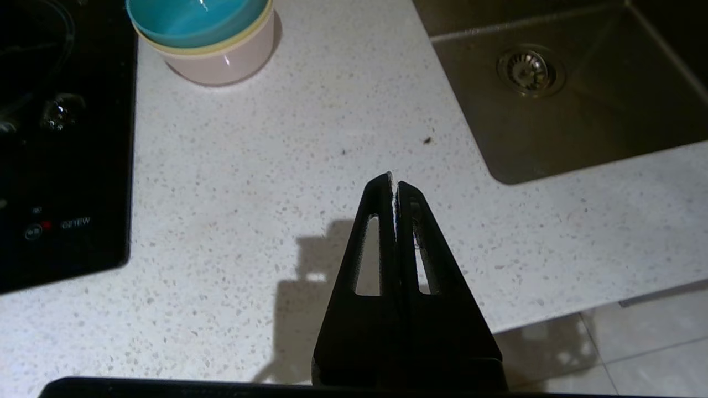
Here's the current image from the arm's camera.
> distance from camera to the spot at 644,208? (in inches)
11.0 in
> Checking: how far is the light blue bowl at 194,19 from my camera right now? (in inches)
14.0 in
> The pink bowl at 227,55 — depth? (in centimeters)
30.9 cm
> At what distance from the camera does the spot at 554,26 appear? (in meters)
0.674 m
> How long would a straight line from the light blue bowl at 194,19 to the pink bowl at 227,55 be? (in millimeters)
89 mm
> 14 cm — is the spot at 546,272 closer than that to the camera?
no
